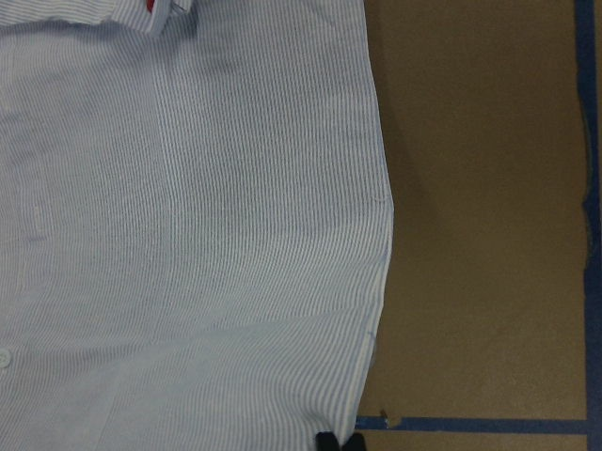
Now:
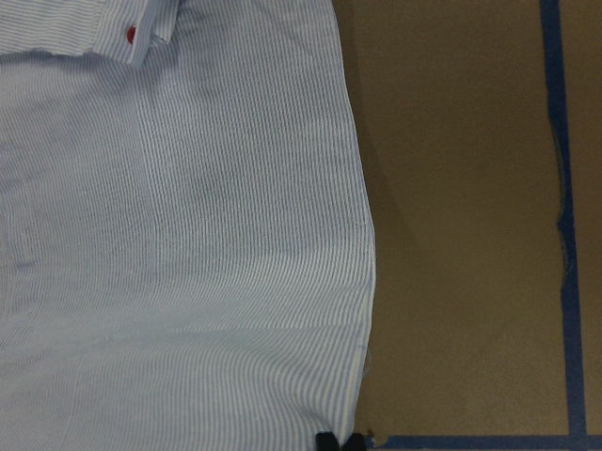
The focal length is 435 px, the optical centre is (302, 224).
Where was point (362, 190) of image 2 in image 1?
[383, 166]
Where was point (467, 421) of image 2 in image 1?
[483, 403]
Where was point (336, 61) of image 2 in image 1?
[359, 33]
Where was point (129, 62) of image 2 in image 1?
[147, 32]
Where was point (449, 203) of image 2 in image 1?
[471, 181]
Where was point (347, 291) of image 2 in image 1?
[366, 269]
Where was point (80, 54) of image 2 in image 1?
[98, 22]
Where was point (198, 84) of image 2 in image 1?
[216, 55]
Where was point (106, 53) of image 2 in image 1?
[125, 21]
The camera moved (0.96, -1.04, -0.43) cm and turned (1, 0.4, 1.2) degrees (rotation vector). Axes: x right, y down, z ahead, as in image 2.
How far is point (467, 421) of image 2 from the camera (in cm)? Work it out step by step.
Same point in image 1: (483, 403)
Lens distortion: small
Corrected for the turn = (483, 403) rotated by (-1, -0.4, -1.2) degrees = (485, 408)
Shift in x = 485 − 467 = 18 px
Pixels from centre = 485 − 302 = 183 px
Depth = (focal length × move right − pixels from centre × move ahead) / shift = (435 × 0.96 − 183 × (-0.43)) / 18 = (417.6 − (-78.69)) / 18 = 496.29 / 18 = 27.6 cm
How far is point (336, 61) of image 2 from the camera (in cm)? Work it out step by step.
Same point in image 1: (359, 33)
Lens distortion: small
Corrected for the turn = (359, 33) rotated by (-1, -0.4, -1.2) degrees = (352, 41)
Shift in y = 41 − 61 = -20 px
Pixels from centre = 41 − 224 = -183 px
Depth = (focal length × move down − pixels from centre × move ahead) / shift = (435 × (-1.04) − (-183) × (-0.43)) / (-20) = (-452.4 − 78.69) / (-20) = -531.09 / (-20) = 26.6 cm
